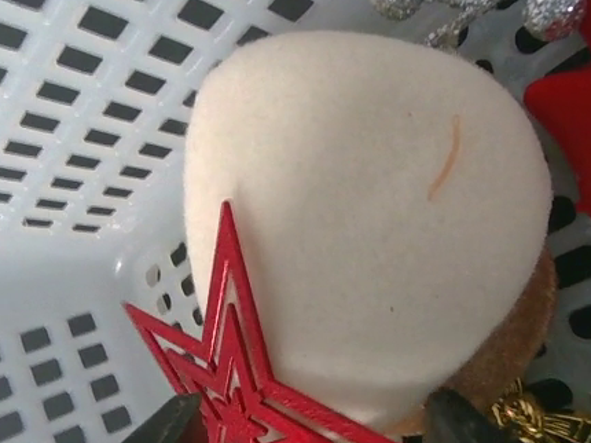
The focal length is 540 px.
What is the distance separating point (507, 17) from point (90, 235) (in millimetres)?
127

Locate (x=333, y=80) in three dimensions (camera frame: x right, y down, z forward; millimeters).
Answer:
(6, -21, 82)

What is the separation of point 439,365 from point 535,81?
0.05 metres

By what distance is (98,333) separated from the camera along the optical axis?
0.17m

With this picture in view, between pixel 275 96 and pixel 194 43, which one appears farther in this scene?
pixel 194 43

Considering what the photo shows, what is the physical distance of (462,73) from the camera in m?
0.08

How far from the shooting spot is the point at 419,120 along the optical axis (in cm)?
8.0

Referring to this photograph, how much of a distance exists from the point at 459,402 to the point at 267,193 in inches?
1.76

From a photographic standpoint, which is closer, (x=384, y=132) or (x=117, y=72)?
(x=384, y=132)

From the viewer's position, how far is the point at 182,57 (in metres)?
0.11

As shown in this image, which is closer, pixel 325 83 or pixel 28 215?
pixel 325 83

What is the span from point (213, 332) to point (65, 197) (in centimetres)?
7.5

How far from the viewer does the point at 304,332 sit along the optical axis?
0.276 ft

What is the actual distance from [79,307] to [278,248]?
11.0 cm

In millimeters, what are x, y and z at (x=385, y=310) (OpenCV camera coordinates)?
(14, 13, 82)

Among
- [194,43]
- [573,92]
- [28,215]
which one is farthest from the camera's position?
[28,215]

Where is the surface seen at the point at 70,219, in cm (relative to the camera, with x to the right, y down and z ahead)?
(-6.4, -0.1, 15.2)

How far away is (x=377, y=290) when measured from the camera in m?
0.08

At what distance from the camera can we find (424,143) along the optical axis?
0.08 metres

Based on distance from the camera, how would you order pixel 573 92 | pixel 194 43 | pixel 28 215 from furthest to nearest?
pixel 28 215 → pixel 194 43 → pixel 573 92

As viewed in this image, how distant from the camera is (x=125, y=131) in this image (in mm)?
125

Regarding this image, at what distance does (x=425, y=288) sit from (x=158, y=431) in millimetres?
44

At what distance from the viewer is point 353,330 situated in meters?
0.08
